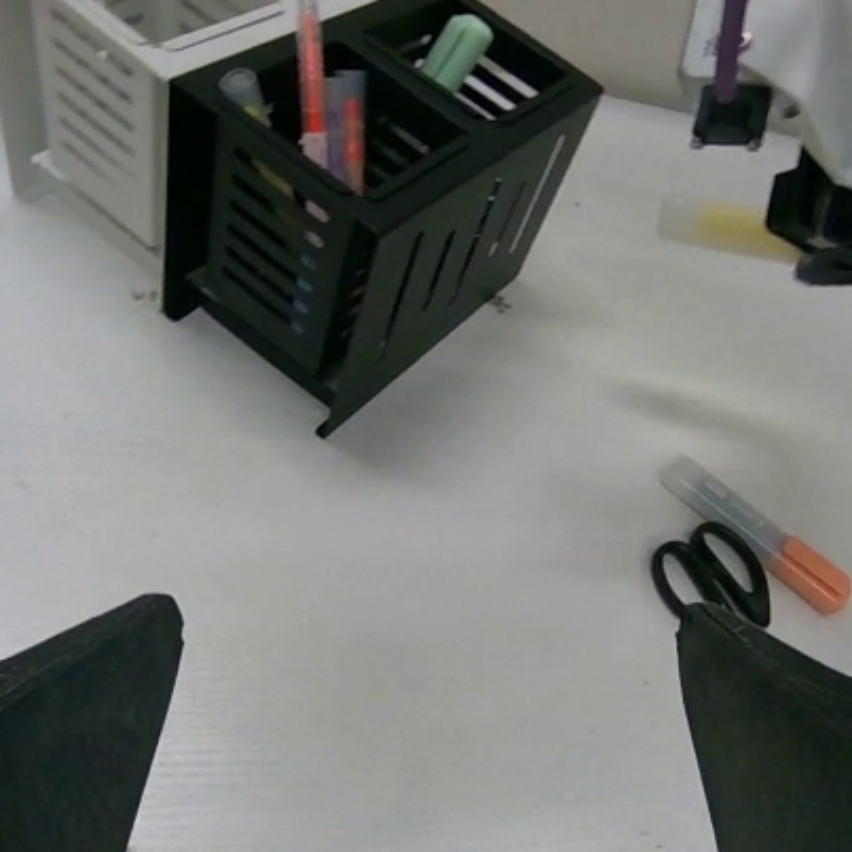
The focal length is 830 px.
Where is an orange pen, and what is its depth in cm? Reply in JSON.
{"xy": [785, 554], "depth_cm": 43.9}
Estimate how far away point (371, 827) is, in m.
0.32
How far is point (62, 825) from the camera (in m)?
0.11
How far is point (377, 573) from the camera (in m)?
0.38
